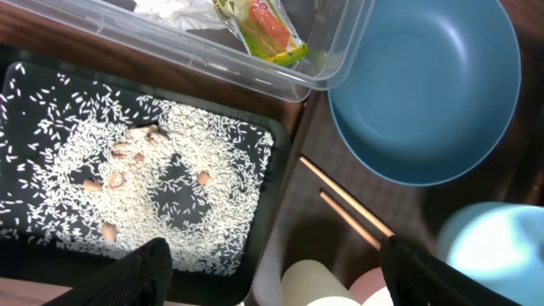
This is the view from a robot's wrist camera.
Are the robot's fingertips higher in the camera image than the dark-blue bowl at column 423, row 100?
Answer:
no
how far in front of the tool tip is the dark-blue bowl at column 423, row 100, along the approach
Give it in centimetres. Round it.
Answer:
24 centimetres
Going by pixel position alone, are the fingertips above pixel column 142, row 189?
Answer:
no
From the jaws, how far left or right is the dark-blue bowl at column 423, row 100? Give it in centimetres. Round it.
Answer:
17 centimetres to the right
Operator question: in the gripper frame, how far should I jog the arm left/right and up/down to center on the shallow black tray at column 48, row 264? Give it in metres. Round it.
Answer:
0.21 metres to the left, 0.13 metres down
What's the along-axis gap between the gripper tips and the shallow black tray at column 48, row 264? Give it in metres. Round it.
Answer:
0.11 metres
